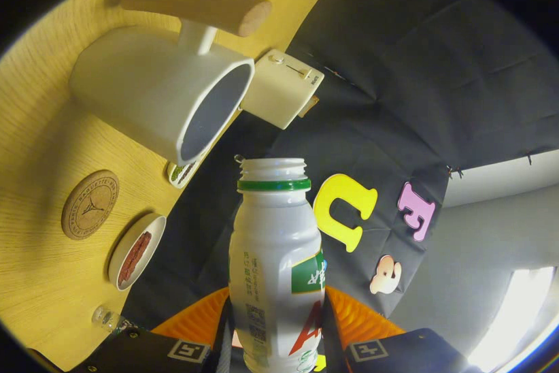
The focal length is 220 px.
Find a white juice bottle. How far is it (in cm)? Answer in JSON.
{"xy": [274, 252], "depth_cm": 9.4}
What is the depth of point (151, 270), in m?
0.66
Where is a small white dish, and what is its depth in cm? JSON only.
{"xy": [147, 221], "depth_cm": 32.9}
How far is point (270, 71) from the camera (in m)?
0.41
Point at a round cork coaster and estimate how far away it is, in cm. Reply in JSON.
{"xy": [93, 197], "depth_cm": 16.1}
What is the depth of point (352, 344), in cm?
6.8
